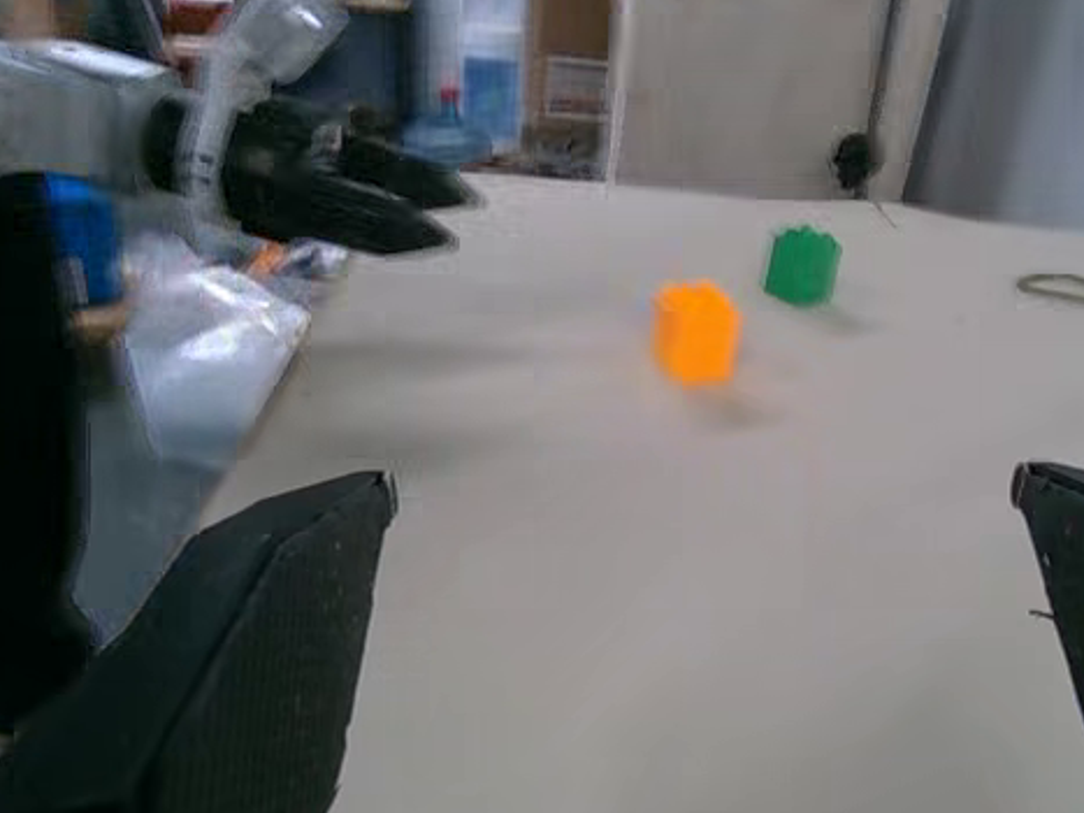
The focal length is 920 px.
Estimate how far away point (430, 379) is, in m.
0.43
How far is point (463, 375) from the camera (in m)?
0.44
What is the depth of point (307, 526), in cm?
8.2
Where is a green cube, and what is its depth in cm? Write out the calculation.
Position in the image: (804, 258)
Edges: (796, 305), (809, 227)
Size in the image = √((809 - 796)² + (305 - 227)²) = 79 px
Physical size ≈ 4.9 cm
Depth = focal length × physical size / size in the image = 920 × 4.9 / 79 = 57.1 cm
